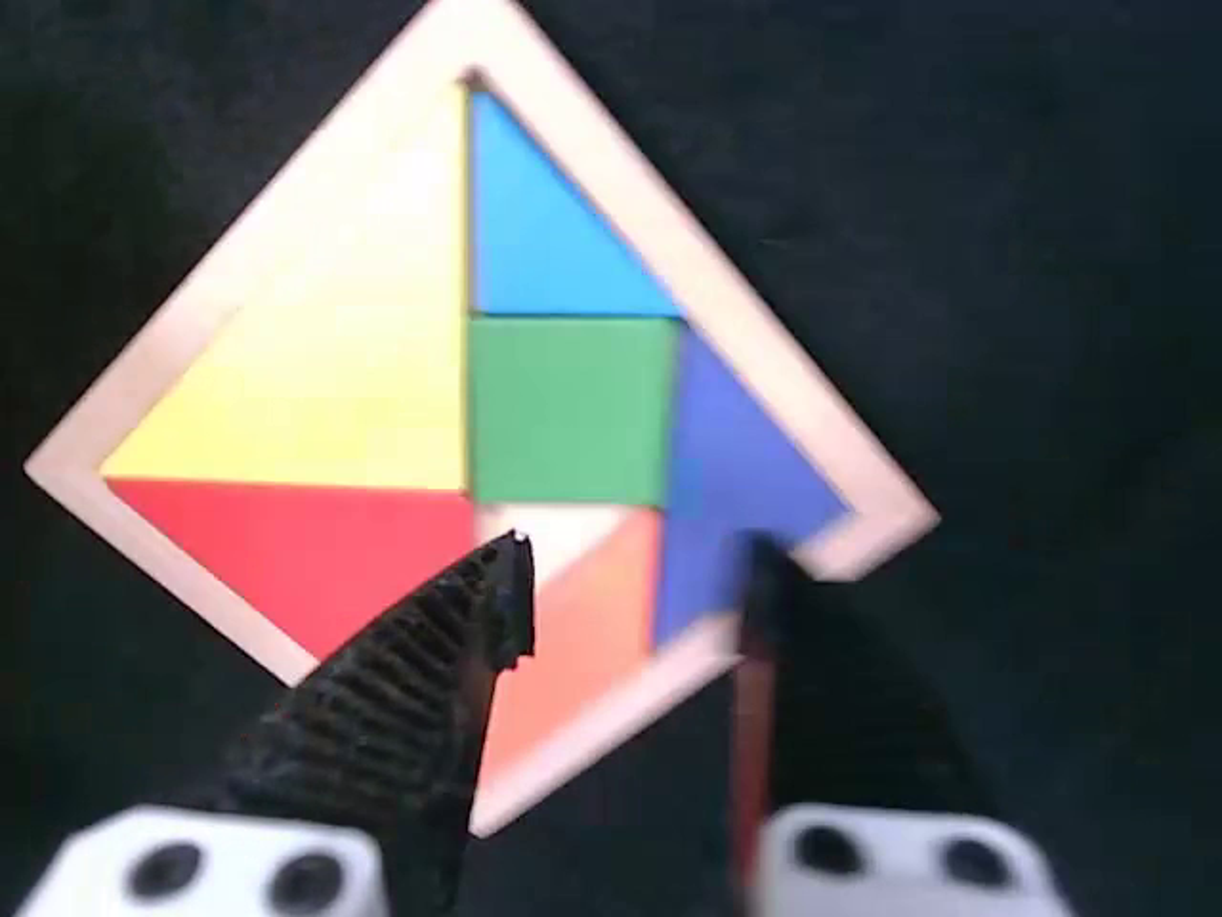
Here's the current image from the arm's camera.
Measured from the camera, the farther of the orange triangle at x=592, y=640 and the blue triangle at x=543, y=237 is the orange triangle.
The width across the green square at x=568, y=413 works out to 3.5 centimeters.
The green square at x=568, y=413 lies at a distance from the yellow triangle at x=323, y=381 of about 4.4 centimeters.
